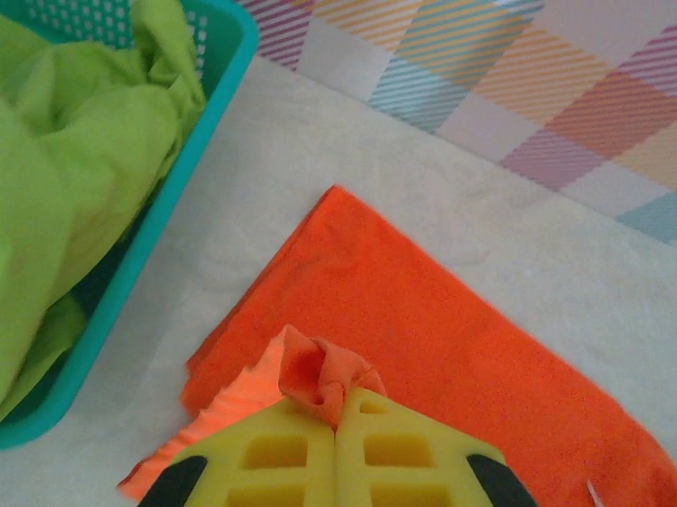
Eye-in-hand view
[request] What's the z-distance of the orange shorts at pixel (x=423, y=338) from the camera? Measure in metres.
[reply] 0.403
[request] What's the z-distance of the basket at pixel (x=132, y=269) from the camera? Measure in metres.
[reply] 0.259
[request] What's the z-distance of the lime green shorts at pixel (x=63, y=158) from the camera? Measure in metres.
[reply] 0.208
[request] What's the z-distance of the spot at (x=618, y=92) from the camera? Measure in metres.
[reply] 0.373
